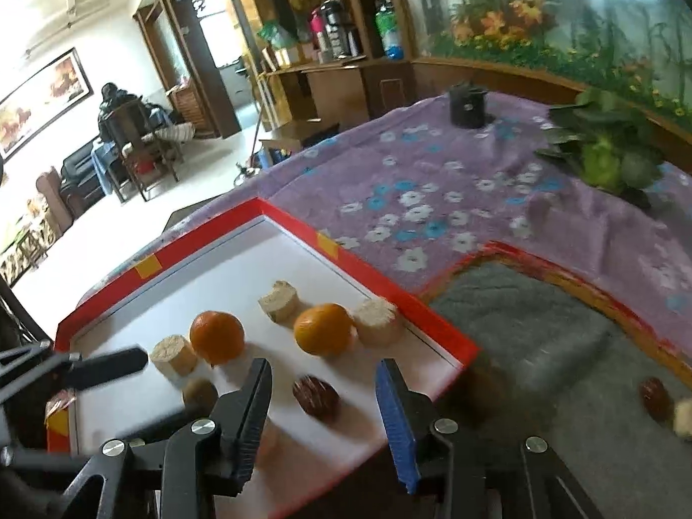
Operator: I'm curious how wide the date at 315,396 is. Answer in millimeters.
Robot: Roughly 20 millimeters.
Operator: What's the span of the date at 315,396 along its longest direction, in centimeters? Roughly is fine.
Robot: Roughly 3 centimeters.
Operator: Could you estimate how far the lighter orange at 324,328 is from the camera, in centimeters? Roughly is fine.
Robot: Roughly 17 centimeters.
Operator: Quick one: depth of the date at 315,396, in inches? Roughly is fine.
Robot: Roughly 6 inches.
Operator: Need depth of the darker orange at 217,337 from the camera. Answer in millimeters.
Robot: Roughly 174 millimeters.
